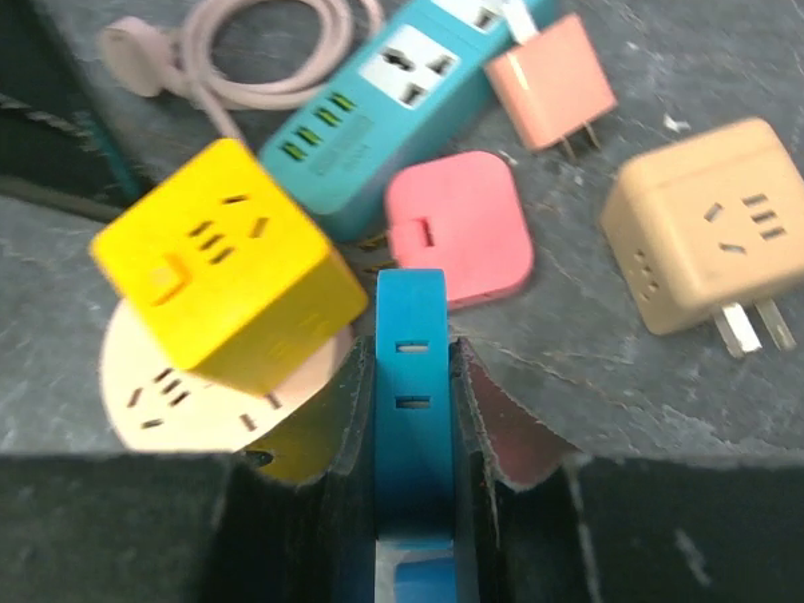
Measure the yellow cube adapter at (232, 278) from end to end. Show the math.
True size ≈ 7.9 cm
Endpoints: (158, 186), (300, 364)
Size in pixels = √((300 − 158)² + (364 − 186)²) = 228 px
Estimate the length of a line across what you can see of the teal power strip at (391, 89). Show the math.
True size ≈ 5.8 cm
Endpoints: (355, 53), (446, 144)
Size in pixels = √((446 − 355)² + (144 − 53)²) = 129 px
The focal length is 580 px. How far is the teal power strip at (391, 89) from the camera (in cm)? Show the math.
Depth = focal length × true size / size in pixels = 580 × 5.8 / 129 = 26.1 cm
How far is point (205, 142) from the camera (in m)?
0.30
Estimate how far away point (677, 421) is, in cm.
22.9
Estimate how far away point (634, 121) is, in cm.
26.9
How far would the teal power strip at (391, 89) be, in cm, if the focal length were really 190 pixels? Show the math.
Depth = focal length × true size / size in pixels = 190 × 5.8 / 129 = 8.5 cm
